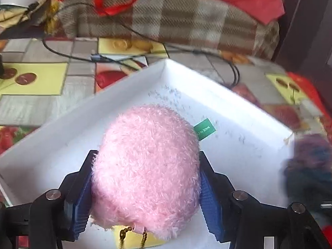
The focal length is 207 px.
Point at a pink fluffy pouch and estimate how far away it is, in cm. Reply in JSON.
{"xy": [145, 176], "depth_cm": 7.8}
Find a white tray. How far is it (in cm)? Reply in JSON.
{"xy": [232, 102], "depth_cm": 29.7}
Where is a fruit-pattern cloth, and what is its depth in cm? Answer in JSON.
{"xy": [31, 78], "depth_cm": 31.0}
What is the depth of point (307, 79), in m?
0.654
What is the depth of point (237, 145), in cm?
26.8
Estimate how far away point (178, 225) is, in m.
0.075
